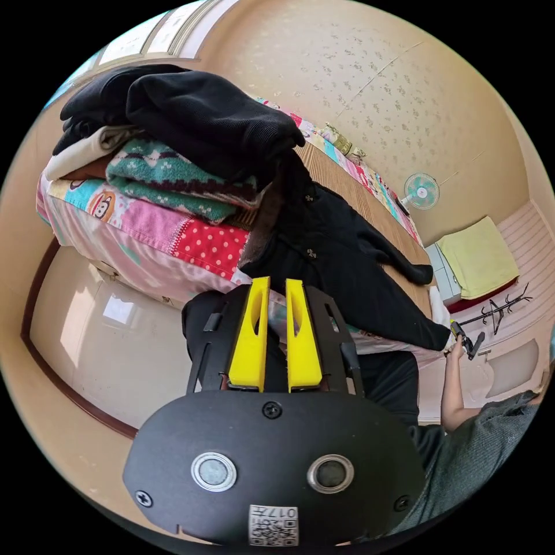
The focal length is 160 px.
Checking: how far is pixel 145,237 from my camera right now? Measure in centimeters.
approximately 24.7 cm

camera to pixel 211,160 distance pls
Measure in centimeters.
approximately 17.8 cm

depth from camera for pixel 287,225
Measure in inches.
approximately 13.8 in

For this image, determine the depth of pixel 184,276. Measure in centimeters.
approximately 31.7 cm

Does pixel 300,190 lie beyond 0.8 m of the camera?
no

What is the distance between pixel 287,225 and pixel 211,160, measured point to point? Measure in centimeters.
approximately 21.2 cm

